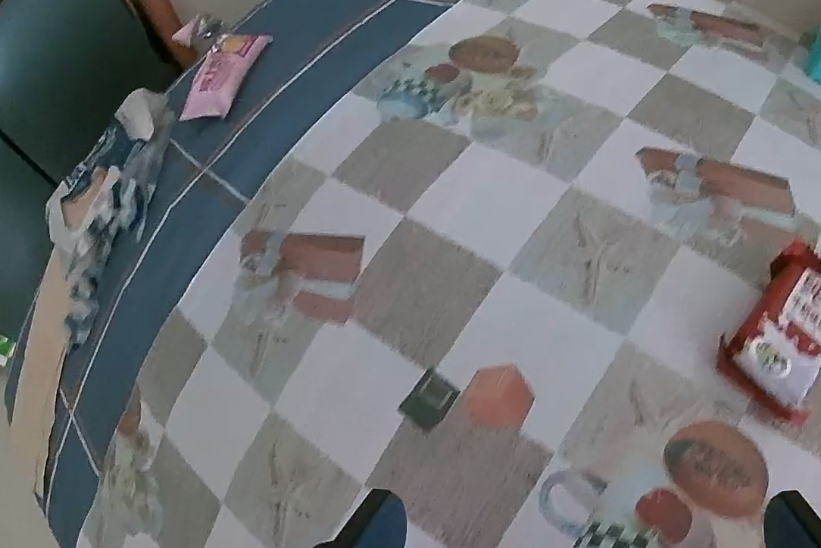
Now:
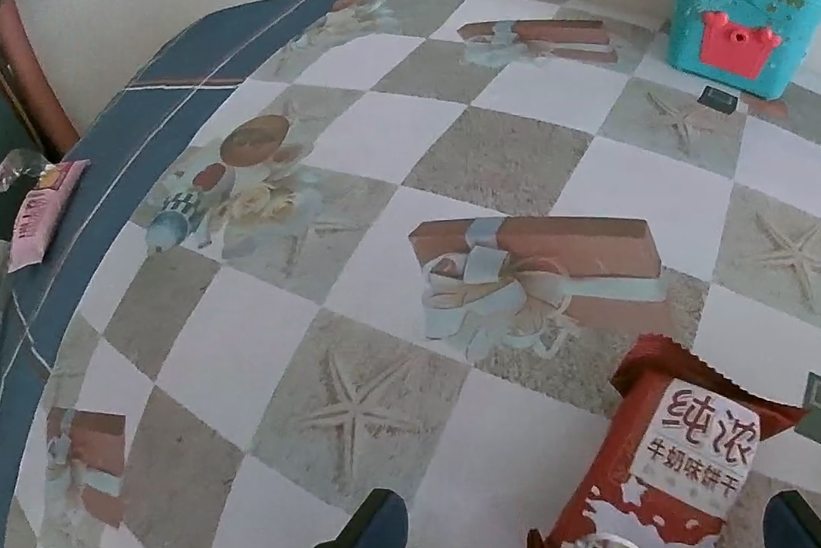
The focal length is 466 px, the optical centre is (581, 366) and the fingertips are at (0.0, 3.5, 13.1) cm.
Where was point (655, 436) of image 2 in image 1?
[796, 295]
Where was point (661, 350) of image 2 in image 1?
[802, 252]
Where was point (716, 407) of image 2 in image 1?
out of view
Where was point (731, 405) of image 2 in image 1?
out of view
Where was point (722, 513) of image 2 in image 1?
out of view
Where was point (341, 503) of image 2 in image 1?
[585, 311]
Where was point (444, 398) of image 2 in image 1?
[662, 258]
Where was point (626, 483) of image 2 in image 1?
[780, 315]
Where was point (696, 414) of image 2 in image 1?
[817, 289]
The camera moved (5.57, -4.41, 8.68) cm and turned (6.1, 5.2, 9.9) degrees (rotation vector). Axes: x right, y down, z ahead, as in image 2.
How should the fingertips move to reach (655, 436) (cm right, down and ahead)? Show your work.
Same point in image 1: (796, 295)
Lens distortion: too large to triangulate
Estimated depth ≈ 11.9 cm
Right of the camera = (x - centre x) × depth / focal length = (655 - 581) × 11.9 / 466 = 1.9 cm
Down from the camera = (y - centre y) × depth / focal length = (436 - 366) × 11.9 / 466 = 1.8 cm
From the fingertips = (right, down, depth) - fingertips = (1.9, 1.8, 11.9) - (0.0, 3.5, 13.1) = (1.9, -1.7, -1.2) cm
Between the fingers? no
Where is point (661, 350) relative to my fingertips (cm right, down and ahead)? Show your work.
Same point in image 1: (802, 252)
Lens distortion: too large to triangulate
Estimated depth ≈ 12.6 cm
Right of the camera = (x - centre x) × depth / focal length = (661 - 581) × 12.6 / 466 = 2.2 cm
Down from the camera = (y - centre y) × depth / focal length = (350 - 366) × 12.6 / 466 = -0.4 cm
From the fingertips = (right, down, depth) - fingertips = (2.2, -0.4, 12.6) - (0.0, 3.5, 13.1) = (2.2, -3.9, -0.5) cm
Between the fingers? no
